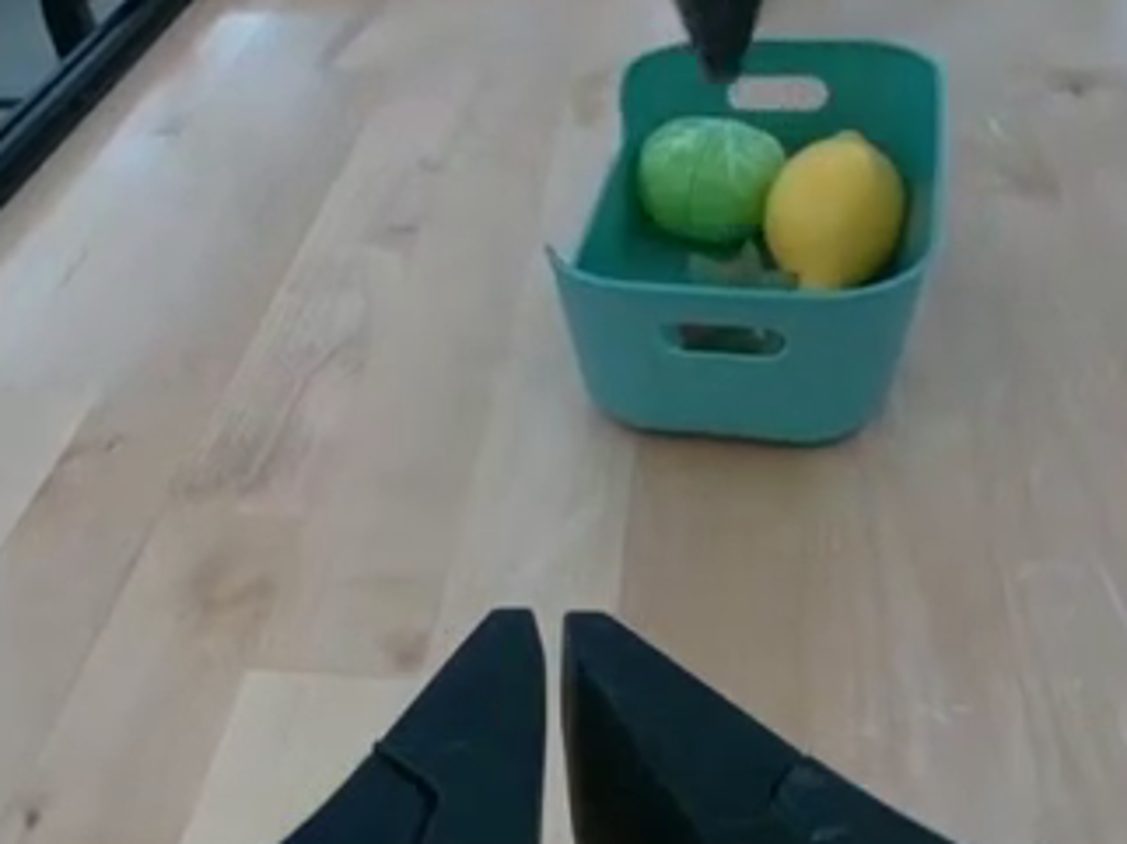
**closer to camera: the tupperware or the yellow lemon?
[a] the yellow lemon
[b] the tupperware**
b

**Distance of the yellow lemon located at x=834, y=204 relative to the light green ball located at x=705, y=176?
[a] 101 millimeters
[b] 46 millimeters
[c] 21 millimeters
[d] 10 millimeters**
b

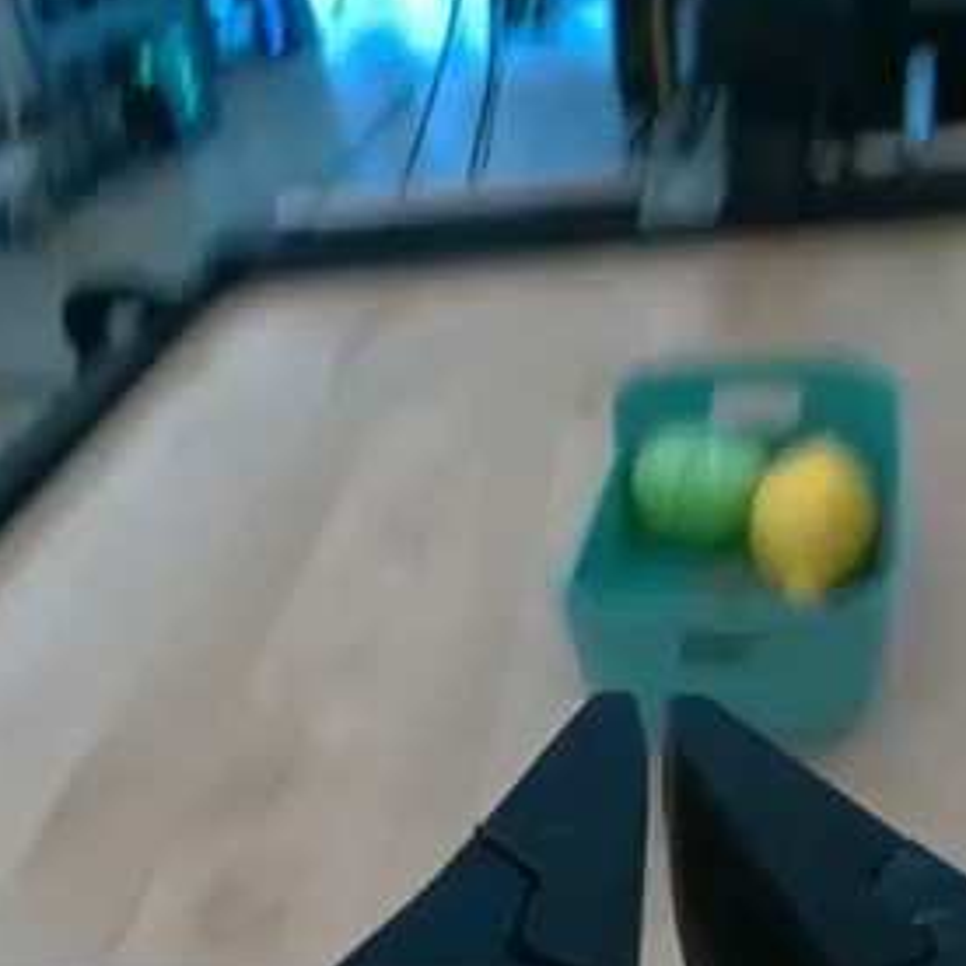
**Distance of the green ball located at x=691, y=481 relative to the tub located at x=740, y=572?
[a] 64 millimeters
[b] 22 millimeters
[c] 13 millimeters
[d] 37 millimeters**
d

